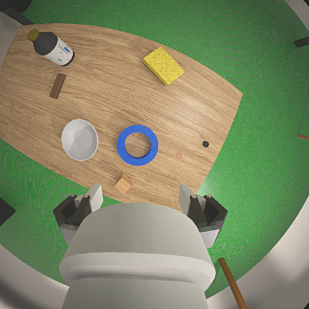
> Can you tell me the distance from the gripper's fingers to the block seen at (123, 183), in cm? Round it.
25 centimetres.
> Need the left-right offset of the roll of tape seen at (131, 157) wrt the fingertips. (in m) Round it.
0.03 metres to the left.
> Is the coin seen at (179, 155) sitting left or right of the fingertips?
Right.
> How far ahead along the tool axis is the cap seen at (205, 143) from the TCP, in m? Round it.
0.26 metres.
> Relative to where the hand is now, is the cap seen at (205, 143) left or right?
Right.
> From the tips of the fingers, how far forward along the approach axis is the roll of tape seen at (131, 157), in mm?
240 millimetres.
